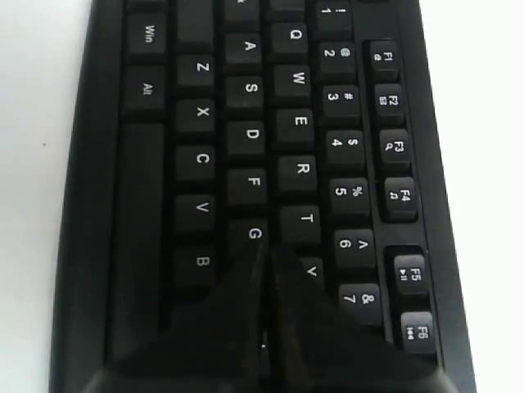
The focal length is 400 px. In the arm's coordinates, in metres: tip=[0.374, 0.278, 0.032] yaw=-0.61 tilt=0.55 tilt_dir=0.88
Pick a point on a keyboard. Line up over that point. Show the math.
Keyboard: at (239, 123)
Going straight down, the gripper lands at: (261, 288)
Gap right in the image ≈ -0.009 m
Gap up in the image ≈ 0.061 m
Image right, in the arm's axes = (cos(yaw), sin(yaw)) = (cos(-0.61), sin(-0.61)) = (0.820, -0.573)
Image up, in the arm's axes = (-sin(yaw), cos(yaw)) = (0.573, 0.820)
Move = gap right * image right + gap up * image up = -0.009 * (0.820, -0.573) + 0.061 * (0.573, 0.820) = (0.028, 0.055) m
New position = tip + move = (0.374, 0.278) + (0.028, 0.055) = (0.402, 0.333) m
Length of the move = sqrt(0.028^2 + 0.055^2) = 0.062 m
Already lined up (within 0.02 m)? 0.062 >= 0.02, so no
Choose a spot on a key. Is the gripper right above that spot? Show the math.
Key: at (146, 37)
Going straight down, the gripper lands at: (261, 288)
Gap right in the image ≈ -0.047 m
Gap up in the image ≈ 0.097 m
Image right, in the arm's axes = (cos(yaw), sin(yaw)) = (cos(-0.61), sin(-0.61)) = (0.820, -0.573)
Image up, in the arm's axes = (-sin(yaw), cos(yaw)) = (0.573, 0.820)
Move = gap right * image right + gap up * image up = -0.047 * (0.820, -0.573) + 0.097 * (0.573, 0.820) = (0.017, 0.106) m
New position = tip + move = (0.374, 0.278) + (0.017, 0.106) = (0.391, 0.384) m
Length of the move = sqrt(0.017^2 + 0.106^2) = 0.107 m
Lined up (within 0.02 m)? 0.107 >= 0.02, so no
